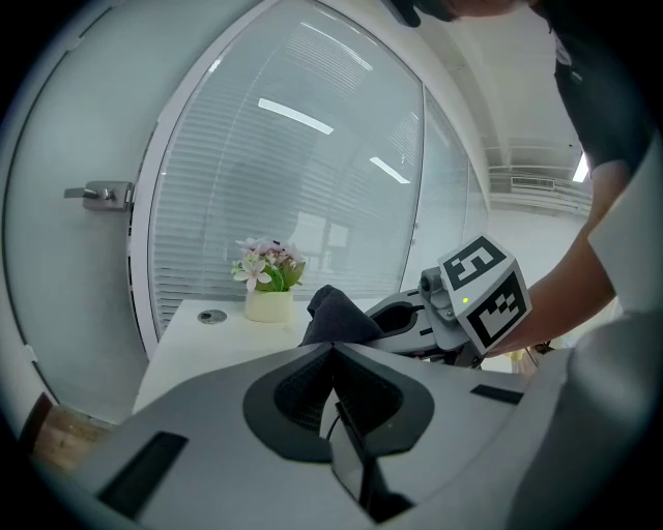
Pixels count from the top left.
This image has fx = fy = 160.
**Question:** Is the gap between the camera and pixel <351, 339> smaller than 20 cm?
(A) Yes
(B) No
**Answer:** (A) Yes

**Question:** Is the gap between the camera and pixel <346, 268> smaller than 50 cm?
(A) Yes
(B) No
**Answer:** (B) No

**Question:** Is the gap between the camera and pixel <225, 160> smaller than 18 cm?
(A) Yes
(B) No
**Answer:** (B) No

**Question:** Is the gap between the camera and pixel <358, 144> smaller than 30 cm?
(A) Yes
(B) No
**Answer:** (B) No

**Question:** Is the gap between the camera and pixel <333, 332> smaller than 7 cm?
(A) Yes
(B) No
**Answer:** (B) No

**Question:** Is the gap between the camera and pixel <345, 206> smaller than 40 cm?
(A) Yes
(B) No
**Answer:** (B) No

